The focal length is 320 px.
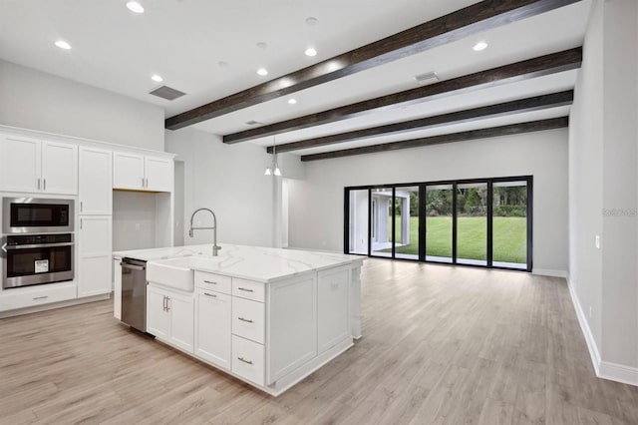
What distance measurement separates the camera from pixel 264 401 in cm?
221

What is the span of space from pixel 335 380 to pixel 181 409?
1112 mm

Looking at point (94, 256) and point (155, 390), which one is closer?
point (155, 390)

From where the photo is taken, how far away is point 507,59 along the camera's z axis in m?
3.98

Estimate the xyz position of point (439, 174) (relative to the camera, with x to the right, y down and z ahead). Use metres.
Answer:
(3.02, -0.97, 7.95)

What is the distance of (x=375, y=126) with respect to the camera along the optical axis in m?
7.05

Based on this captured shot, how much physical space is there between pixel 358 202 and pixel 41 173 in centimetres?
739

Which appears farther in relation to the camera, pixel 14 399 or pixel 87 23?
pixel 87 23

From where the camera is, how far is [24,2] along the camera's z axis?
2975 millimetres

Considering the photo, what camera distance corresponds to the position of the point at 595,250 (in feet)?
9.55

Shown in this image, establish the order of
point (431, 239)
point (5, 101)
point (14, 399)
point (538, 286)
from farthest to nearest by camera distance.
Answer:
1. point (431, 239)
2. point (538, 286)
3. point (5, 101)
4. point (14, 399)

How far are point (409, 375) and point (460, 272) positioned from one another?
4937 millimetres

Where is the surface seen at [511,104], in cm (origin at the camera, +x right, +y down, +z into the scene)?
(333, -187, 545)

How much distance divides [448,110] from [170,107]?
5.12m

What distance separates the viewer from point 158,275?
3100mm

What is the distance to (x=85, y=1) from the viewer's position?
2938 mm

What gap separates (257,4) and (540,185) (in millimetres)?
6644

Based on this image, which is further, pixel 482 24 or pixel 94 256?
pixel 94 256

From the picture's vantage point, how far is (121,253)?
3.66m

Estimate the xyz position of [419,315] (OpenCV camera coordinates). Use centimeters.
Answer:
(129, 133, 407)

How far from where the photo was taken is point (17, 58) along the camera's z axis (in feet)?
13.3

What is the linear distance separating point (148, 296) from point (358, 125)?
17.4ft

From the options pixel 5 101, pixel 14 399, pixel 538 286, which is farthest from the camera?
pixel 538 286
